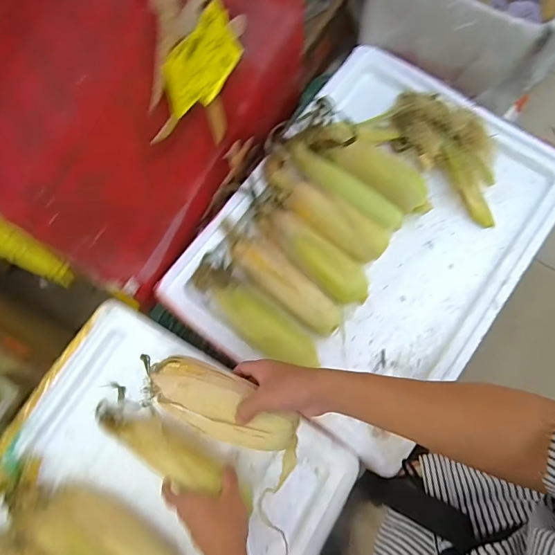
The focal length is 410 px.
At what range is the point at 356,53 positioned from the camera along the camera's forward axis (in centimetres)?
71.9

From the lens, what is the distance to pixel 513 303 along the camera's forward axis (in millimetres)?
1374

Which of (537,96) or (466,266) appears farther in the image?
(537,96)

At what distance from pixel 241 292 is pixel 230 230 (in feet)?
0.379

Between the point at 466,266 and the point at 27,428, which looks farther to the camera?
the point at 466,266

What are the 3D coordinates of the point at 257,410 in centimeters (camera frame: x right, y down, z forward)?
(-2.3, 15.2, 46.4)

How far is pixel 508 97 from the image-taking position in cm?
76.7

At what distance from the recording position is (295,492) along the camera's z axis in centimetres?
57.8

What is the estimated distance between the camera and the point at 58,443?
1.917 ft

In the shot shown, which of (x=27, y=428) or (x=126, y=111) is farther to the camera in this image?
(x=27, y=428)

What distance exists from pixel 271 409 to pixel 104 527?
290 mm

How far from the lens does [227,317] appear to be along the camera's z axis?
2.014 ft

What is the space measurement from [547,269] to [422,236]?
3.185 feet

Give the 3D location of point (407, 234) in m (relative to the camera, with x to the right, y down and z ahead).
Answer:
(0.219, -0.073, 0.685)

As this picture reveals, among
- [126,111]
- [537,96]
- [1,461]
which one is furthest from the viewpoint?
[537,96]

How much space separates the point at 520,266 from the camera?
2.076ft

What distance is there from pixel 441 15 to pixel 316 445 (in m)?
0.687

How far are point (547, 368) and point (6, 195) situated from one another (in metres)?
1.531

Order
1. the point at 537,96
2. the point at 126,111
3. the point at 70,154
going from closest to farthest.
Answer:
the point at 70,154 < the point at 126,111 < the point at 537,96

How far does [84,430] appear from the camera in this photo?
596mm

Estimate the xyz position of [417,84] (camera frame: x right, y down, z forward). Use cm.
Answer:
(24.7, -33.9, 71.7)

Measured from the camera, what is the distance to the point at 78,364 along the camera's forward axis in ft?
1.941

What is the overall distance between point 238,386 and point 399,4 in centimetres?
64.6
